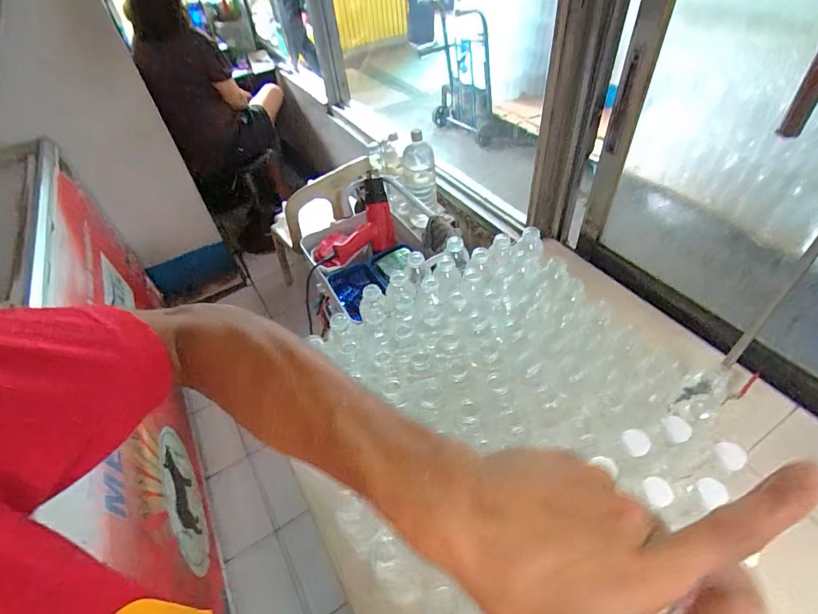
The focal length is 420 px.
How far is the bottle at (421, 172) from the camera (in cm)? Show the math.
Opposite edges: (417, 128), (420, 227)
Physical span ≈ 28.1 cm
Span in the image = √((420 - 417)² + (227 - 128)²) = 99 px
Distance from the camera = focal length · physical span / span in the image = 420 · 28.1 / 99 = 119.2 cm
